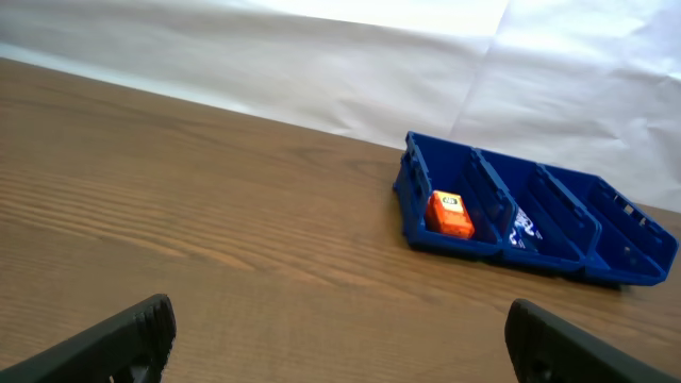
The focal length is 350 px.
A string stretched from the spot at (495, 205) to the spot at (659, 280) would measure 203 mm.
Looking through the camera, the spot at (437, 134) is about 593 mm away.
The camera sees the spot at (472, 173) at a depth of 453 mm.
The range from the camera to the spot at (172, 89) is 590 mm.
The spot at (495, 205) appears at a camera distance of 389 mm.
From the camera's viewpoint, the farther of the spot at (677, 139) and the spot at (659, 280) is the spot at (677, 139).
